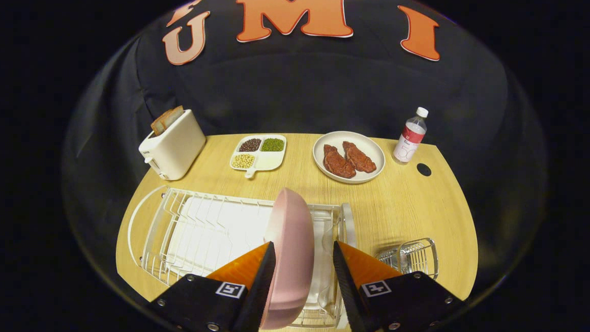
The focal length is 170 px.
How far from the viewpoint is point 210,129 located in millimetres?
667

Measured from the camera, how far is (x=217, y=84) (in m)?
0.49

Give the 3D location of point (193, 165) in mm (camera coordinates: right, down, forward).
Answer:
(-317, -7, 452)

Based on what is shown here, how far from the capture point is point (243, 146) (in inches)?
19.13

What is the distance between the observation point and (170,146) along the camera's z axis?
347 mm

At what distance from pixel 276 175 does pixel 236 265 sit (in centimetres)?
32.2

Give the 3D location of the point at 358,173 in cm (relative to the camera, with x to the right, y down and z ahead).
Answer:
(15.4, 1.9, 38.6)

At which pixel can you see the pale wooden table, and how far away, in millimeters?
(415, 211), 300 millimeters

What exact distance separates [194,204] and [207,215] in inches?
2.14

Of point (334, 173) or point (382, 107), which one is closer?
point (334, 173)

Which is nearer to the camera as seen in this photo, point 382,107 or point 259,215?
point 259,215

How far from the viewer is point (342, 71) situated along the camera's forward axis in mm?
404

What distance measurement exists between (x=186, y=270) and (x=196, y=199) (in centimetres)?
19.9

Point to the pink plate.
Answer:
[290, 252]

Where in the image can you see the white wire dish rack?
[201,231]

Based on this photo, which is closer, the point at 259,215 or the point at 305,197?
the point at 259,215

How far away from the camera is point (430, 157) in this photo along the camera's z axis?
41.5 centimetres

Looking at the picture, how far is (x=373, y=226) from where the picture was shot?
0.956 feet

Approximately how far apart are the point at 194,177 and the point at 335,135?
0.43 metres

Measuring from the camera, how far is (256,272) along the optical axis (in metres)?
0.08
